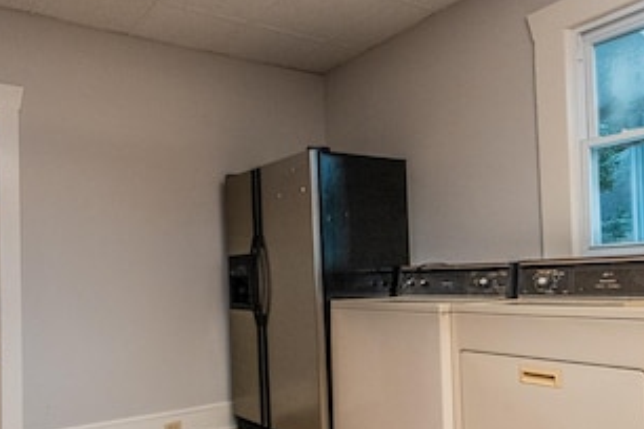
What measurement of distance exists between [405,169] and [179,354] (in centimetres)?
178

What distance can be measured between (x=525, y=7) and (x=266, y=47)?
148 centimetres

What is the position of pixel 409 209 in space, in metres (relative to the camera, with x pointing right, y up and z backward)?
(0.48, 0.01, -3.54)

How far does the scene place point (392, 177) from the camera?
346cm

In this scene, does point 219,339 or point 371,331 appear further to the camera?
point 219,339

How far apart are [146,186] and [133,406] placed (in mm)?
1332

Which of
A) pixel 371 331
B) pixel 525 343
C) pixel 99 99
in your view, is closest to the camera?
pixel 525 343

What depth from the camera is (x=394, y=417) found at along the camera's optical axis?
2.52m

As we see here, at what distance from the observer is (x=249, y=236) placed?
3.35m

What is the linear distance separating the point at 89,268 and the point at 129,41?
1.40 metres

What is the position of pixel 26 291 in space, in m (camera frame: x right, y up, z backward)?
(-1.60, -0.41, -2.72)

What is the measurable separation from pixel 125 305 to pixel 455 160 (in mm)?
2050

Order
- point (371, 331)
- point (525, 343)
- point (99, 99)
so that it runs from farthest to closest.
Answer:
1. point (99, 99)
2. point (371, 331)
3. point (525, 343)

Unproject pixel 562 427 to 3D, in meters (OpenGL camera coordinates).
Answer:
(0.80, -0.75, -2.05)

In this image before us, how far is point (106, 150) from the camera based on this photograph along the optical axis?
10.3 ft

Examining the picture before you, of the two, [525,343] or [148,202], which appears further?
[148,202]

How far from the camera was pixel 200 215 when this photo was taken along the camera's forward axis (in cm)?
350

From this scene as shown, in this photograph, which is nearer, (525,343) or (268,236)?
(525,343)

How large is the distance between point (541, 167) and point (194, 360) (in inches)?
85.4

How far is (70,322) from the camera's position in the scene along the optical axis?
288 centimetres

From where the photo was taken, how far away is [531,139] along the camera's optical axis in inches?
120

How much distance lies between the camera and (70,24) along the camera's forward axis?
10.2 feet

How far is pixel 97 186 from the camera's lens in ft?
10.1
